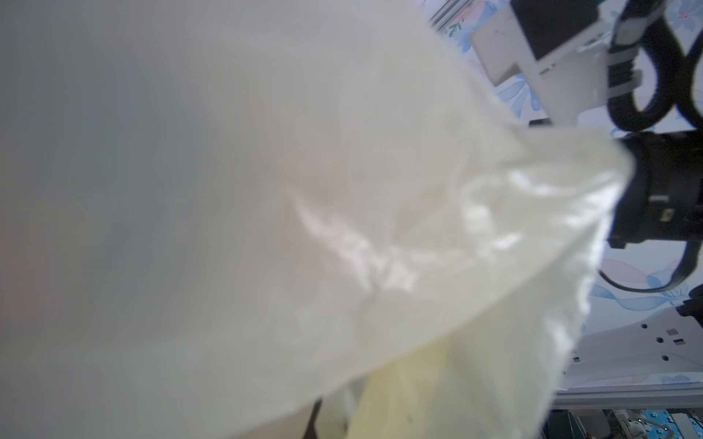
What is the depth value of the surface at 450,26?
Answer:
The depth is 71.3 cm.
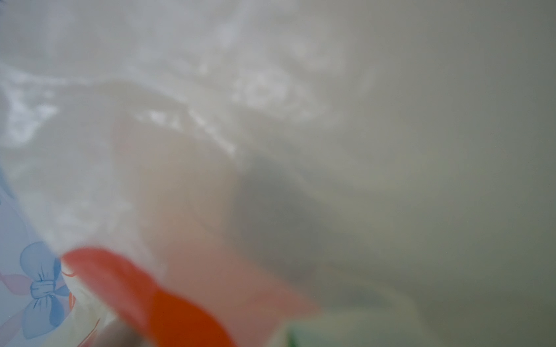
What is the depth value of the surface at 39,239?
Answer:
The depth is 34.4 cm.
